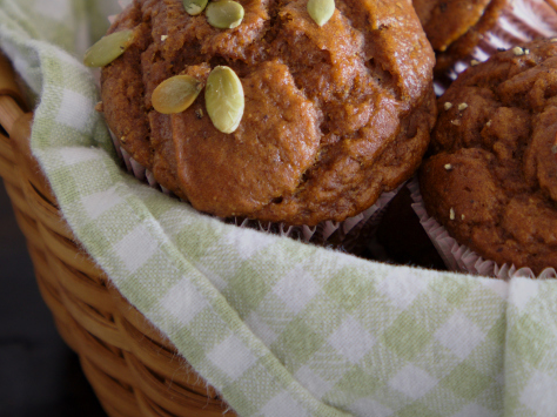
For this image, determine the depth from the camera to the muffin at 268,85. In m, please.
0.212
